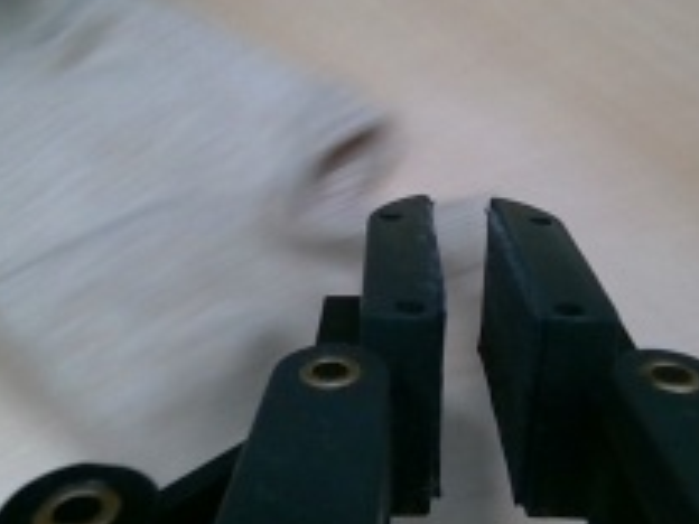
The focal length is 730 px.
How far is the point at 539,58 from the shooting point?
16.6 cm

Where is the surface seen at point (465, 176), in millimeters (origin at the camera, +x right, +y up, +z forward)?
(24, 18, 149)

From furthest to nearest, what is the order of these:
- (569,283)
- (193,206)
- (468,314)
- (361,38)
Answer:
(361,38) → (193,206) → (468,314) → (569,283)

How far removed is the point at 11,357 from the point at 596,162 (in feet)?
0.390

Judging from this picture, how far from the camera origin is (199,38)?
17.3 centimetres

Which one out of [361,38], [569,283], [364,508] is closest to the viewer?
[364,508]

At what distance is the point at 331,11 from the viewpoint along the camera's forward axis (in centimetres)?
17.7

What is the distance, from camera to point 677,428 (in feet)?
0.193

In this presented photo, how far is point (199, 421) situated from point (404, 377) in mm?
46

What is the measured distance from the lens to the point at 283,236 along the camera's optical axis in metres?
0.138

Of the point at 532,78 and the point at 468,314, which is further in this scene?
the point at 532,78

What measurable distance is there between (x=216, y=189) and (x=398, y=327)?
81 mm

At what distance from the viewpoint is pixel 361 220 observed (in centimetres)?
14.2

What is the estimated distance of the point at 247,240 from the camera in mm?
140

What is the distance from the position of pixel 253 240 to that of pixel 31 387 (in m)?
0.046

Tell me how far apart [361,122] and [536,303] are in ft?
0.298

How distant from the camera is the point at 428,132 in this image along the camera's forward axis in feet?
0.511

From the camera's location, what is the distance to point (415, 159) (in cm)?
15.2

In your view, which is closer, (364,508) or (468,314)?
(364,508)

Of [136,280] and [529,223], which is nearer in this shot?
[529,223]

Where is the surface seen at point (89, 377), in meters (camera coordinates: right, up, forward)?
(-0.045, -0.020, 0.130)

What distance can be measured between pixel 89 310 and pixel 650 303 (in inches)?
4.03

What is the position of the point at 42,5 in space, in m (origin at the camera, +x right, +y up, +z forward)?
(-0.075, 0.063, 0.182)
